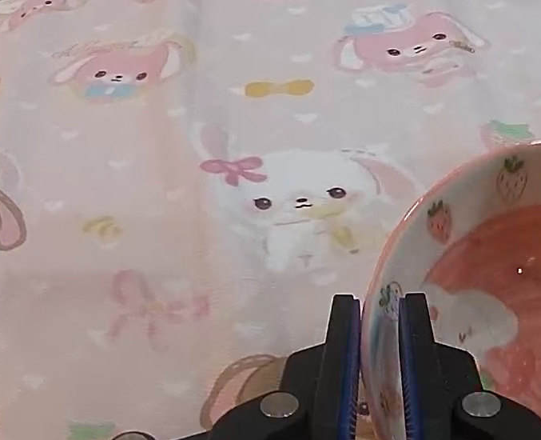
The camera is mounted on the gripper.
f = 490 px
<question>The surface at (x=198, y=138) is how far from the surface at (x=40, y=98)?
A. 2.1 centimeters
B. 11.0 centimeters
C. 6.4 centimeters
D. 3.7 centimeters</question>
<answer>B.</answer>
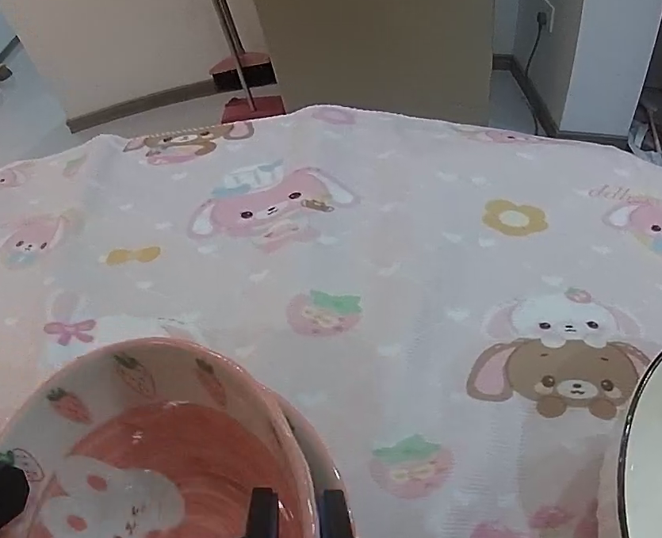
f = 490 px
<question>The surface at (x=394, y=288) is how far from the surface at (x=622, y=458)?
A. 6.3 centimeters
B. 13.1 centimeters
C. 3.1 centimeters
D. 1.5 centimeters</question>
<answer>B.</answer>
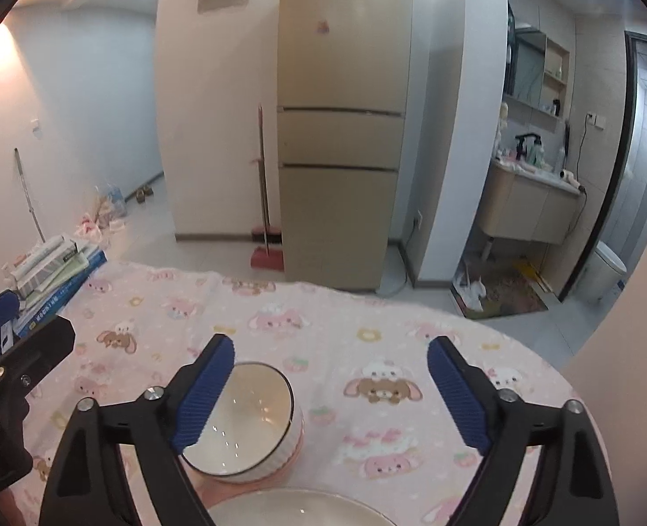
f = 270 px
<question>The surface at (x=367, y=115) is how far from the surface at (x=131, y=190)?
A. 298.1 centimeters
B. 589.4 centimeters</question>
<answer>A.</answer>
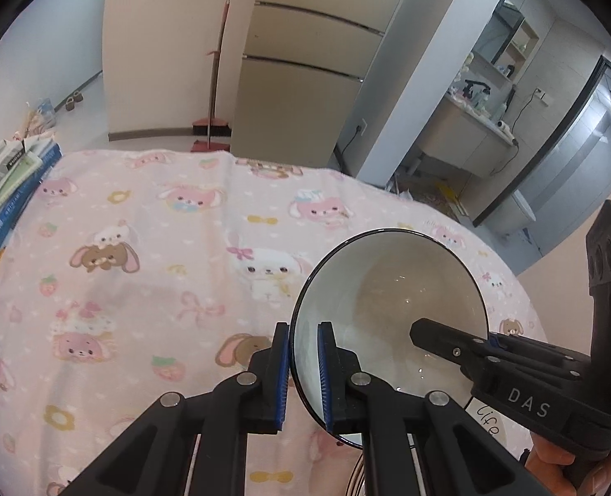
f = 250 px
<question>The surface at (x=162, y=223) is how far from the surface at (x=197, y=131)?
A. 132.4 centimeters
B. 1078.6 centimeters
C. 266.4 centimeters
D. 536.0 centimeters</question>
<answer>A.</answer>
